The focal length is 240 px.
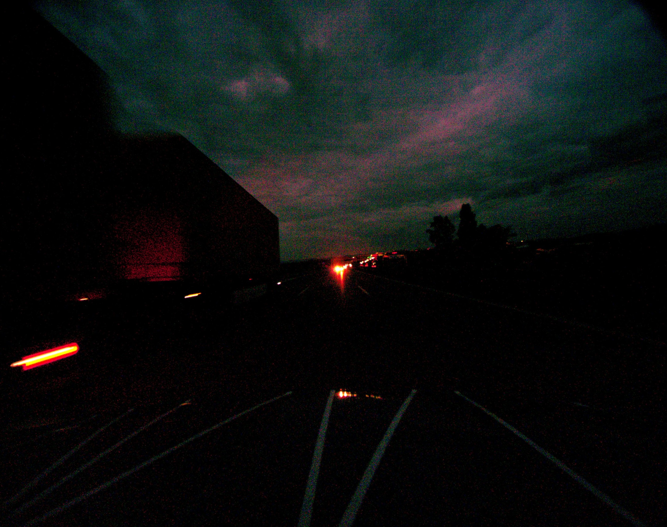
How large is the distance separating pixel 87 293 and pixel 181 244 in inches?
75.9

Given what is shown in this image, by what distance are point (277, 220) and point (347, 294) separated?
5770 mm

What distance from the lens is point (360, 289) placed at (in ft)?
54.4

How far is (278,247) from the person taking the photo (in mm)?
11546

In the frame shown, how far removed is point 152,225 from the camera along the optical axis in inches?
177

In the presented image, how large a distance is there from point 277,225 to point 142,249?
7296mm

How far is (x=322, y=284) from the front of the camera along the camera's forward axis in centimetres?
2135

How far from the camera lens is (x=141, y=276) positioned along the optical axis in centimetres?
447

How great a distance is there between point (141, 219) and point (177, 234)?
0.77m

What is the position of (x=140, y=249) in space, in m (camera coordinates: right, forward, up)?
(-3.60, 4.50, 0.25)

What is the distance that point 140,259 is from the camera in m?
4.50

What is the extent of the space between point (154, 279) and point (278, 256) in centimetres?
719

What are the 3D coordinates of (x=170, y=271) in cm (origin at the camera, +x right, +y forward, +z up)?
(-303, 448, -15)

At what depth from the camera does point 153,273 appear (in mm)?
4436

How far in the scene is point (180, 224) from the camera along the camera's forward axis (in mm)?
4435

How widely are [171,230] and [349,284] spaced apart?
17.1 meters

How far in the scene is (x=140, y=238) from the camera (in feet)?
14.8

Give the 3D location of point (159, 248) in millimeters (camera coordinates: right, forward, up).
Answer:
(-3240, 4503, 269)
